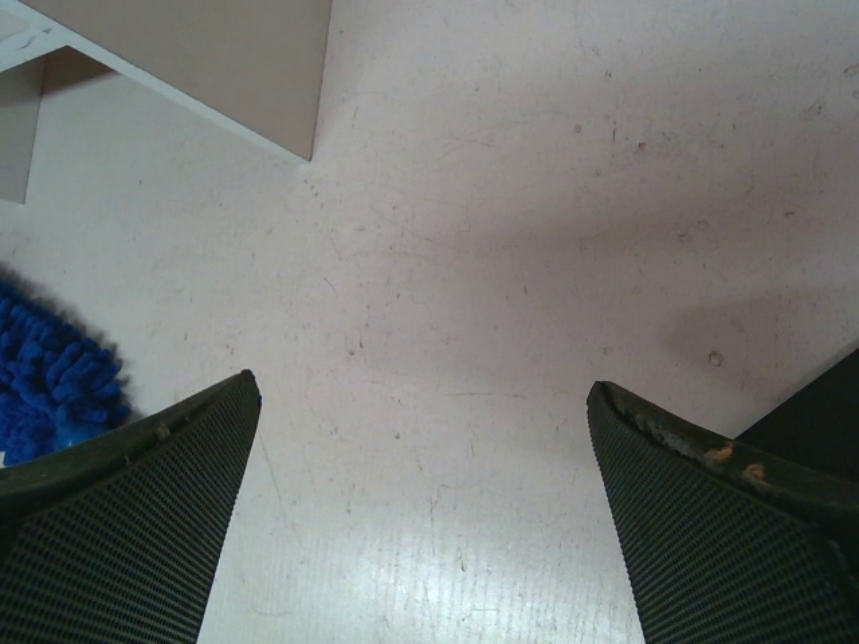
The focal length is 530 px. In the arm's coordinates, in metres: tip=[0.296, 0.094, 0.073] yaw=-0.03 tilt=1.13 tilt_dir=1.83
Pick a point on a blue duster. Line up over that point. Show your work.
Blue duster: at (61, 395)
Spot straight below the gripper: (508, 398)
Gap right in the image ≈ -0.269 m
Gap up in the image ≈ 0.002 m
Image right, in the arm's axes = (cos(yaw), sin(yaw)) = (cos(-0.03), sin(-0.03)) = (1.000, -0.030)
Image up, in the arm's axes = (-sin(yaw), cos(yaw)) = (0.030, 1.000)
Move = gap right * image right + gap up * image up = -0.269 * (1.000, -0.030) + 0.002 * (0.030, 1.000) = (-0.269, 0.010) m
New position = tip + move = (0.296, 0.094) + (-0.269, 0.010) = (0.027, 0.104) m
Distance to move = sqrt((-0.269)^2 + 0.010^2) = 0.269 m
Lined up to begin with (within 0.02 m)? 0.269 >= 0.02, so no
